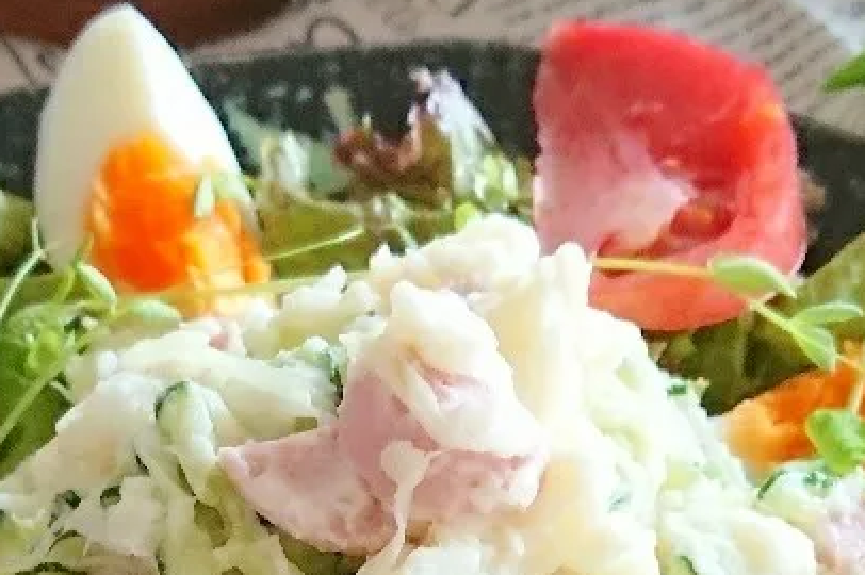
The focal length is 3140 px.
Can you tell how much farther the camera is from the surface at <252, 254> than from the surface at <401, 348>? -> 6.6 cm.
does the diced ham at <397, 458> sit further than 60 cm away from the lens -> No.
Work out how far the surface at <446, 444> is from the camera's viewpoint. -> 30.7 cm.
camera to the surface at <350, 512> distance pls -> 31.0 cm.
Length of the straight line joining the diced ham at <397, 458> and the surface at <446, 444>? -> 0.5 cm.
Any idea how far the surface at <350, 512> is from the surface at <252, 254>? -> 7.3 cm.
